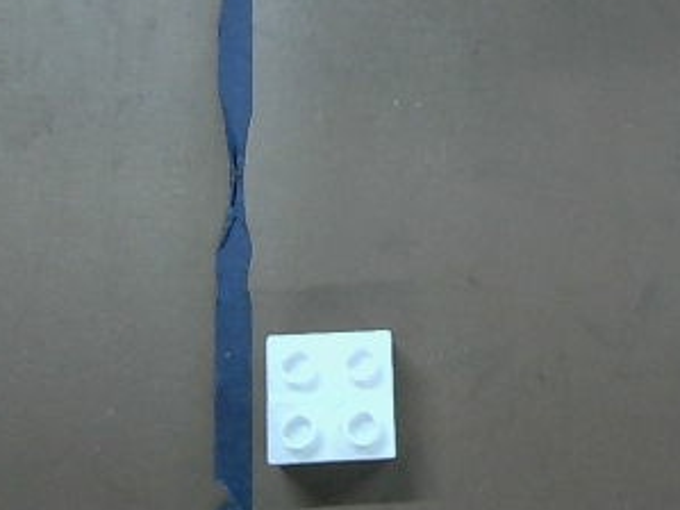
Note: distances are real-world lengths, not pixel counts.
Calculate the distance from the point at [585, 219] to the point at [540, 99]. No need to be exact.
38 millimeters

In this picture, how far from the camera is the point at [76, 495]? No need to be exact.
290 millimeters

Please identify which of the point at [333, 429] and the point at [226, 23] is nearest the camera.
the point at [333, 429]

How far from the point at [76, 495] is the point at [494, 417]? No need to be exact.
112 millimeters

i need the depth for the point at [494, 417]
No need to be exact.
282 millimeters

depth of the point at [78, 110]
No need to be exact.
311 millimeters

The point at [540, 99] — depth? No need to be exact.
297 millimeters

